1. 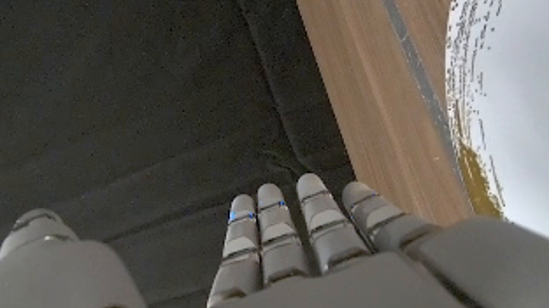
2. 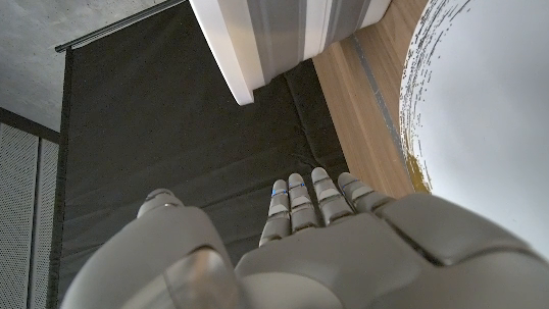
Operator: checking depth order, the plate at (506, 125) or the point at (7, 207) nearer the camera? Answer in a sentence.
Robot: The plate at (506, 125) is the nearer one.
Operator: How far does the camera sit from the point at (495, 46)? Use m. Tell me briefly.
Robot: Estimated at 0.166 m.
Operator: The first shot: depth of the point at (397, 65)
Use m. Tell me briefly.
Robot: Depth: 0.387 m.
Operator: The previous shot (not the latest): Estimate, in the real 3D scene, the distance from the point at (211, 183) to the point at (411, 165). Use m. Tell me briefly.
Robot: Somewhere around 0.296 m.
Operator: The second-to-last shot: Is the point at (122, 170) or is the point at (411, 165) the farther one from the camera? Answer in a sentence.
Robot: The point at (122, 170) is further away.
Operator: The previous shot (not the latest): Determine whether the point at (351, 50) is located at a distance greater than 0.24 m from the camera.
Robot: Yes
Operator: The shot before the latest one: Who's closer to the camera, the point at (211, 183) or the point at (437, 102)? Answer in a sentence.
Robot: The point at (437, 102) is nearer the lens.
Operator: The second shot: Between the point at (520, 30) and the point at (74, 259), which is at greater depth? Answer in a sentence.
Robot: My answer is the point at (74, 259).
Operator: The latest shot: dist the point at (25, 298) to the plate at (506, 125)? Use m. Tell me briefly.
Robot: ~1.750 m
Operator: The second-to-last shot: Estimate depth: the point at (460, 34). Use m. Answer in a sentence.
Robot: It's roughly 0.265 m from the lens.
